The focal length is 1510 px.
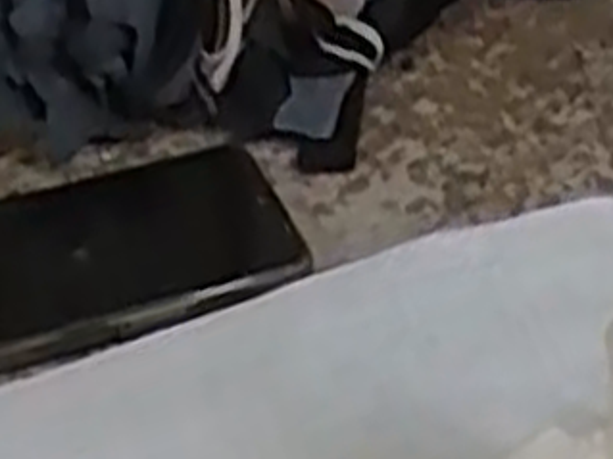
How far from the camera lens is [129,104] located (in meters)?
0.538

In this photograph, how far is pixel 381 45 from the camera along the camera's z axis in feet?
1.904

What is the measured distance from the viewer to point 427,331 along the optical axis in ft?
1.415

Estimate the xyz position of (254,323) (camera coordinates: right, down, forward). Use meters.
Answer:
(-0.015, 0.027, 0.431)

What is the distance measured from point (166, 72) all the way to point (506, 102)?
0.405 feet

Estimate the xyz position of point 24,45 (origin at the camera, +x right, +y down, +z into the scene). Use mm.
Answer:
(-99, -65, 527)

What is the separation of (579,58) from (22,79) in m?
0.210

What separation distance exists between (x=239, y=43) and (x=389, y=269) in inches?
5.62

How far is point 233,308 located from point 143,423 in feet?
0.180

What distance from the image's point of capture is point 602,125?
1.771ft

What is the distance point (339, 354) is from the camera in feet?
1.385

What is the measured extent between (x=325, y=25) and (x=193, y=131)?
0.066 m

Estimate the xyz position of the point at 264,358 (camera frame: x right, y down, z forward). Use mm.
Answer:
(-12, 36, 417)

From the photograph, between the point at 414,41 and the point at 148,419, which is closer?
the point at 148,419

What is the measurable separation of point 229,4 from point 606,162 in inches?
5.77

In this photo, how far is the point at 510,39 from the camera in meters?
0.590

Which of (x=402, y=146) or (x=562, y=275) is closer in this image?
(x=562, y=275)

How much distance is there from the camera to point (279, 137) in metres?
0.537

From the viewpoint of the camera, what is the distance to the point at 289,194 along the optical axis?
0.512 meters

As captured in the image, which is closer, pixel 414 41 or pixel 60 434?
pixel 60 434

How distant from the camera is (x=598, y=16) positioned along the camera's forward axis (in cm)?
60.5

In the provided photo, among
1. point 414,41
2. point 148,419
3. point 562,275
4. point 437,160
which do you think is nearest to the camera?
point 148,419

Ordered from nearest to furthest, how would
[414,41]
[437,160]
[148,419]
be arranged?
[148,419], [437,160], [414,41]
